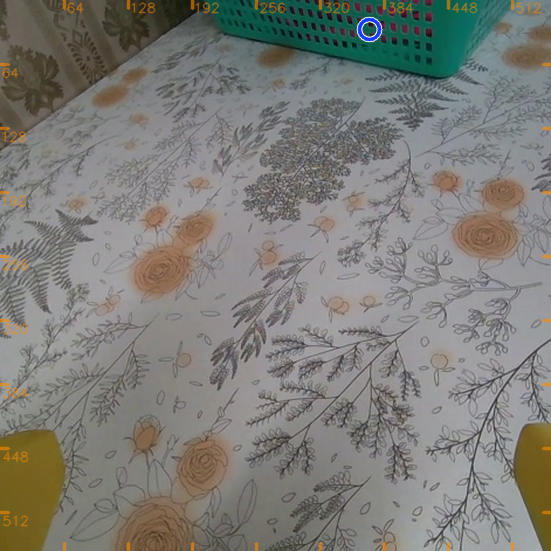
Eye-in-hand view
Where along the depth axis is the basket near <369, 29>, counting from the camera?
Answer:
396 mm
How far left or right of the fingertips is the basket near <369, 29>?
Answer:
right 76 mm
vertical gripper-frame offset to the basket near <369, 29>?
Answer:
up 97 mm
